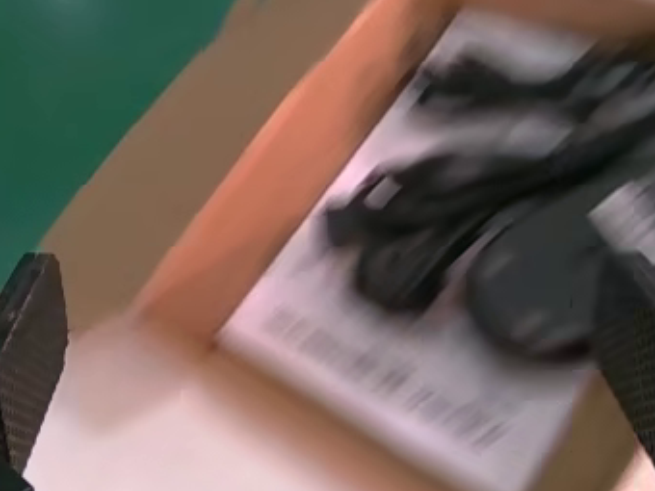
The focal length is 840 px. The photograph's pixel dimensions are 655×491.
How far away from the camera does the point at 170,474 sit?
1.172ft

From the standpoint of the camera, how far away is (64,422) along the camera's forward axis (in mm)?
381

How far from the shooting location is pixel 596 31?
0.400 m

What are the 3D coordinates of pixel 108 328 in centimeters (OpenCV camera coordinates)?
(-10.6, 4.0, 40.1)

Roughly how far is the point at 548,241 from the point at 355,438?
0.117 meters

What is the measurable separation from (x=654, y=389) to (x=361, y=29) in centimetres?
30.0

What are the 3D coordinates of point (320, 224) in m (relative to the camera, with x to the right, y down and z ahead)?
(-0.004, -0.010, 0.402)

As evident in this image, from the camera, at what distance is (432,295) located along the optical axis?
0.370m

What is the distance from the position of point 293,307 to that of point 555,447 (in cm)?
12.7

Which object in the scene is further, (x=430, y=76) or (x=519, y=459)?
(x=430, y=76)

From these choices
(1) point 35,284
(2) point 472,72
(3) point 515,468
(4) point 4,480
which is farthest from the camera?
(2) point 472,72

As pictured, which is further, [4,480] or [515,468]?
[515,468]

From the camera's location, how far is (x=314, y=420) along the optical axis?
1.160ft

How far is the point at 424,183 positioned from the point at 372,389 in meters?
0.103

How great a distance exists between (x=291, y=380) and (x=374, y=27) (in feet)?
0.577

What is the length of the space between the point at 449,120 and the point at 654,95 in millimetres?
93

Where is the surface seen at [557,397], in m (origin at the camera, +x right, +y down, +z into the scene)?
(0.090, 0.060, 0.336)

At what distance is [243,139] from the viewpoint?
388 mm

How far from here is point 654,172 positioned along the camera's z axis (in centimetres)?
36.6

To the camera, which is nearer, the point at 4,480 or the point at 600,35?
the point at 4,480

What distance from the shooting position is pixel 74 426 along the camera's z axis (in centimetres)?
37.8

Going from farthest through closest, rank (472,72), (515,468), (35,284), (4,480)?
1. (472,72)
2. (515,468)
3. (35,284)
4. (4,480)

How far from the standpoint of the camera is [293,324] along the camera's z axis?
1.243ft
